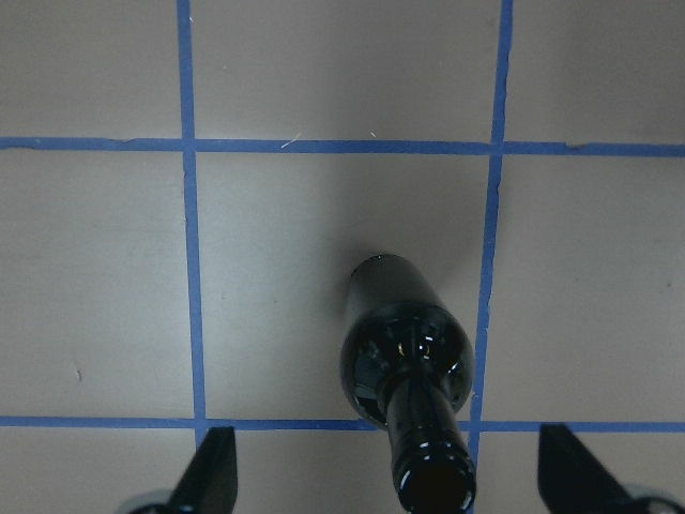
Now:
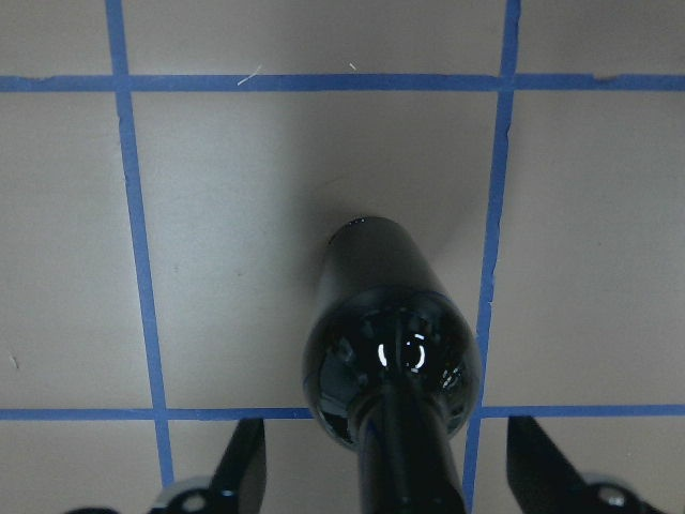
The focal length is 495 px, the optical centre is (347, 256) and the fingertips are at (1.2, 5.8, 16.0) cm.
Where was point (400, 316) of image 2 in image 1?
[414, 323]
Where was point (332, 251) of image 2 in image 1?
[356, 280]
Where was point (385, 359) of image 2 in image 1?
[403, 353]
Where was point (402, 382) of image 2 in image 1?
[417, 367]
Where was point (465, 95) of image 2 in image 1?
[463, 158]
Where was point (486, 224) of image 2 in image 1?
[482, 262]
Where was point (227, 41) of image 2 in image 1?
[274, 113]
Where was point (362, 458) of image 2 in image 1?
[390, 429]
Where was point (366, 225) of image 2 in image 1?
[383, 260]
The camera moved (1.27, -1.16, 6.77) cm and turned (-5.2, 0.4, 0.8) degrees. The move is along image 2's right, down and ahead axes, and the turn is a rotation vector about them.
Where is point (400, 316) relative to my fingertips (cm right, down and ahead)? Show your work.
In image 1: (414, 323)
Lens distortion: small
Without the rotation = (414, 323) rotated by (5.2, -0.4, -0.8) degrees = (411, 277)
Shift in y = 277 - 316 = -39 px
Pixels from centre = 277 - 256 = 21 px
Depth = (focal length * move down - pixels from centre * move ahead) / shift = (495 * (-1.16) - 21 * 6.77) / (-39) = (-574.2 - 142.17) / (-39) = -716.37 / (-39) = 18.4 cm
Right of the camera = (x - centre x) * depth / focal length = (400 - 347) * 18.4 / 495 = 2.0 cm
Down from the camera = (y - centre y) * depth / focal length = (316 - 256) * 18.4 / 495 = 2.2 cm
From the fingertips = (right, down, depth) - fingertips = (2.0, 2.2, 18.4) - (1.2, 5.8, 16.0) = (0.8, -3.6, 2.4) cm
Would the fingertips close on that exact spot? no
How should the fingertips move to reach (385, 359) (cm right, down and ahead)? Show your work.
In image 1: (403, 353)
Lens distortion: small
Without the rotation = (403, 353) rotated by (5.2, -0.4, -0.8) degrees = (400, 306)
Shift in y = 306 - 359 = -53 px
Pixels from centre = 306 - 256 = 50 px
Depth = (focal length * move down - pixels from centre * move ahead) / shift = (495 * (-1.16) - 50 * 6.77) / (-53) = (-574.2 - 338.5) / (-53) = -912.7 / (-53) = 17.2 cm
Right of the camera = (x - centre x) * depth / focal length = (385 - 347) * 17.2 / 495 = 1.3 cm
Down from the camera = (y - centre y) * depth / focal length = (359 - 256) * 17.2 / 495 = 3.6 cm
From the fingertips = (right, down, depth) - fingertips = (1.3, 3.6, 17.2) - (1.2, 5.8, 16.0) = (0.1, -2.2, 1.2) cm
Would the fingertips close on that exact spot? no
